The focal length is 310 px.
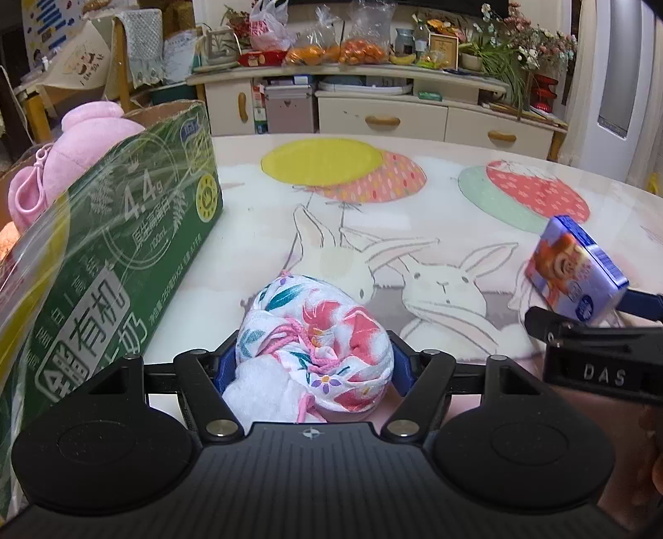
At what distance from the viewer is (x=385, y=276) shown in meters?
0.171

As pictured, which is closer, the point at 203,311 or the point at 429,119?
the point at 203,311

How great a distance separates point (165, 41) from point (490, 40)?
5.124 ft

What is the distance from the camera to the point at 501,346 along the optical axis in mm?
134

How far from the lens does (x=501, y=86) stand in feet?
3.089

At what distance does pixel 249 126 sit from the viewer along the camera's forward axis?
118.2 centimetres

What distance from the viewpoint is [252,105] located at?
3.649ft

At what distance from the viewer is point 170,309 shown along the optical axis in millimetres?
153

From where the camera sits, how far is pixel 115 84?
911 millimetres

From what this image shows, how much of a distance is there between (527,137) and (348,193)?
126.2 cm

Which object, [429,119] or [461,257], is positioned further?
[429,119]

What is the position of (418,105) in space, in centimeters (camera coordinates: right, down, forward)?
(34.2, -62.8, 103.3)

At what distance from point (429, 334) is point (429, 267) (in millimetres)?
48

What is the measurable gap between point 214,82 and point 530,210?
1.281m

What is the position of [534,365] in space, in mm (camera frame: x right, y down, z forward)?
(102, 47, 124)

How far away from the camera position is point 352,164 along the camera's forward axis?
0.905ft

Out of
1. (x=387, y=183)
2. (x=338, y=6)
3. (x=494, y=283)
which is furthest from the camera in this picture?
(x=338, y=6)

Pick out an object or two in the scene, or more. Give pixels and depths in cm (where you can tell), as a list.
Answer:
- pack (574,270)
- green cardboard carton (123,249)
- table (415,187): 24.6 cm
- pink plush toy (82,141)
